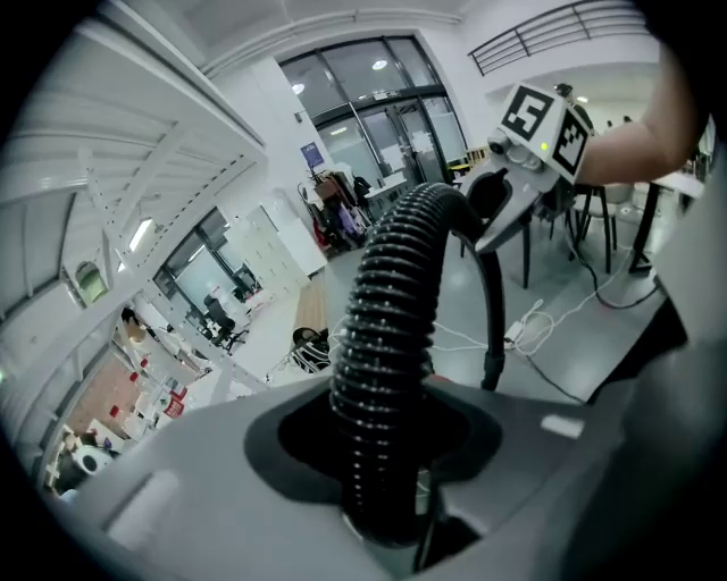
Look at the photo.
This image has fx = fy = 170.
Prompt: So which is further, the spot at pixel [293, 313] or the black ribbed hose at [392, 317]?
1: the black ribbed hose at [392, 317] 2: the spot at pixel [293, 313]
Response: 2

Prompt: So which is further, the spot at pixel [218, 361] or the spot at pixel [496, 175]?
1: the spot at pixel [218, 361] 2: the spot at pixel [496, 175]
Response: 1

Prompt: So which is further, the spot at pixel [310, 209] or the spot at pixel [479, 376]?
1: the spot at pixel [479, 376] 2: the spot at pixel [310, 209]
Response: 2

